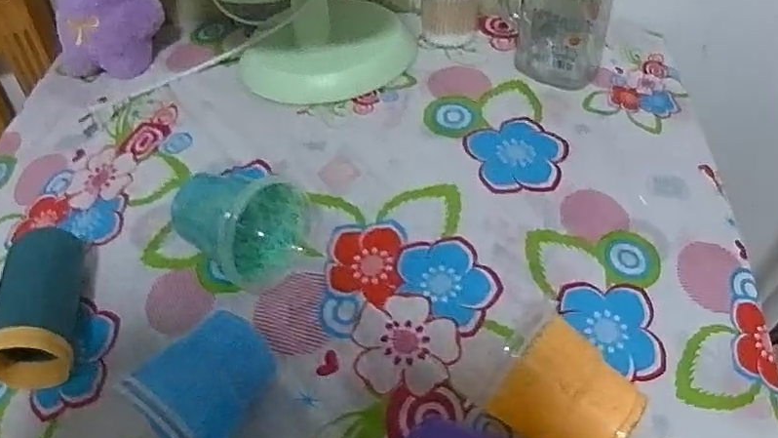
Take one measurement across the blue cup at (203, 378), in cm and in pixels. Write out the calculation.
Real size ~ 6.1 cm
Edges: (174, 341), (242, 428)
Size in pixels = sqrt((242 - 174)**2 + (428 - 341)**2) = 110 px
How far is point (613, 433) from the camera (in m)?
0.293
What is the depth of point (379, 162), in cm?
47.3
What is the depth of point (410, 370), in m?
0.370
